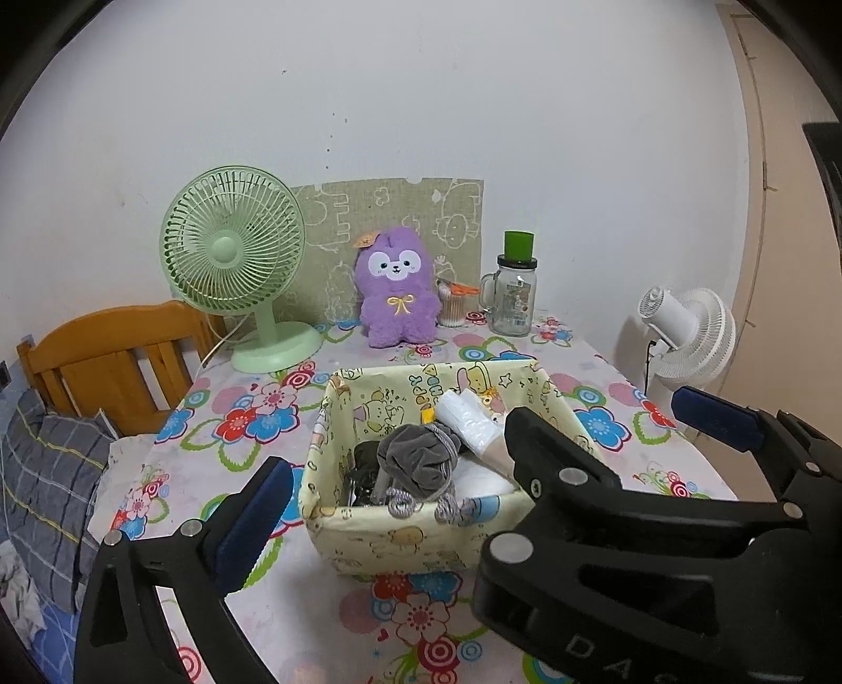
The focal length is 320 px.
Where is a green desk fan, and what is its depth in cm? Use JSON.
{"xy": [237, 263], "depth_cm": 35.2}
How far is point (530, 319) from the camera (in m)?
0.562
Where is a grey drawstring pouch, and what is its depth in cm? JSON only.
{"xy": [421, 463], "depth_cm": 20.6}
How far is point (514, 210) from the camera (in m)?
0.595
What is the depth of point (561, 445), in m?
0.081
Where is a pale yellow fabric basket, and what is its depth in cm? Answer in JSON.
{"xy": [369, 542], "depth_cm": 16.7}
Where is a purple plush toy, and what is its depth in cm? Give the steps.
Position in the image: (398, 287)
Edges: (358, 291), (434, 282)
Size in pixels = sqrt((434 - 358)^2 + (291 - 282)^2) = 77 px
Actual size ≈ 13.1 cm
Distance = focal length * actual size / size in pixels = 320 * 13.1 / 77 = 54.4 cm
